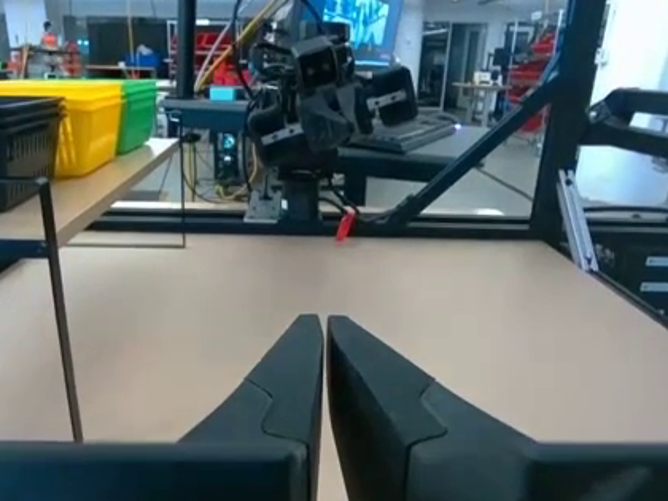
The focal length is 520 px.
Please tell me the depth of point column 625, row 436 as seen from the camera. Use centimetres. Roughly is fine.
33cm
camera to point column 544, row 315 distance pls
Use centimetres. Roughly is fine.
47cm
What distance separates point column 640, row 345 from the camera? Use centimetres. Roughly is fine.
43cm
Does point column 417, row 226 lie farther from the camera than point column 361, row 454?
yes
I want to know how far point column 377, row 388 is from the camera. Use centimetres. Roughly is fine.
7cm
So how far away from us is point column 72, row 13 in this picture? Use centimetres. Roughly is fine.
298cm
